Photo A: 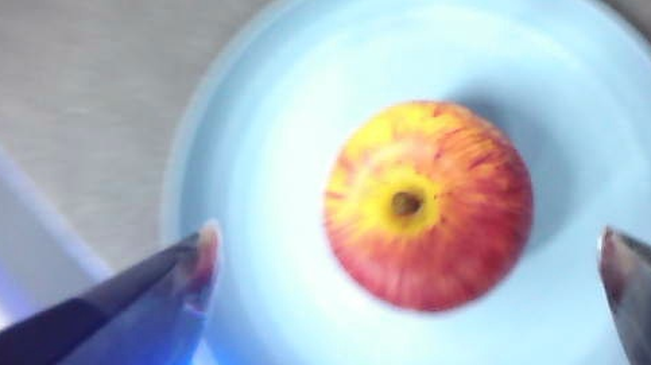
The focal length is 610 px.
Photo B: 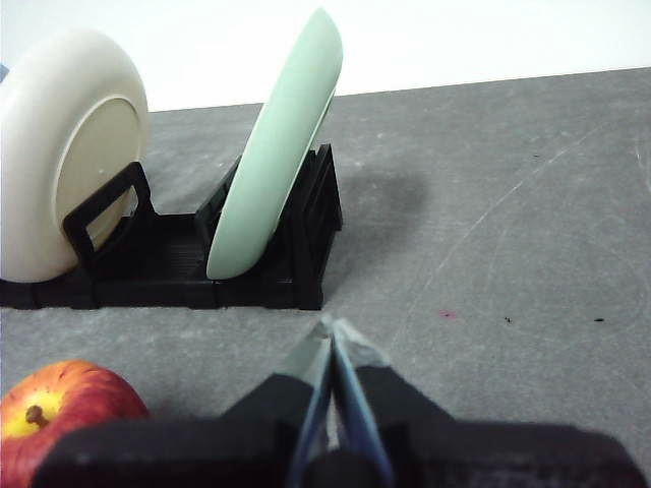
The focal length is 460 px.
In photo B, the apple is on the left.
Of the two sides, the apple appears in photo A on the right.
